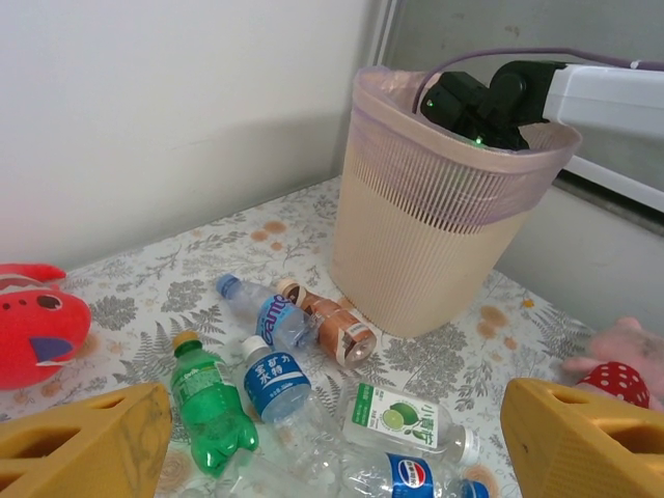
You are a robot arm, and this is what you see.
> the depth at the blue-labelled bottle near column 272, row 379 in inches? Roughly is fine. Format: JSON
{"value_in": 17}
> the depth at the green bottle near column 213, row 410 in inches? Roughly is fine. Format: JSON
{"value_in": 16}
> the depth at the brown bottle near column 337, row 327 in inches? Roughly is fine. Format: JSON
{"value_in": 20}
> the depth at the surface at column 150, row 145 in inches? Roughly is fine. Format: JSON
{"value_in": 24}
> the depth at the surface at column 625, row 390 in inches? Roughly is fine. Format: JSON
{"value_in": 19}
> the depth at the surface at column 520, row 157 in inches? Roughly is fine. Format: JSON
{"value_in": 15}
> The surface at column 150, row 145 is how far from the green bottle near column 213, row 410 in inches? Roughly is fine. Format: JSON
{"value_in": 16}
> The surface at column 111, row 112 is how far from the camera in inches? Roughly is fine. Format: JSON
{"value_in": 21}
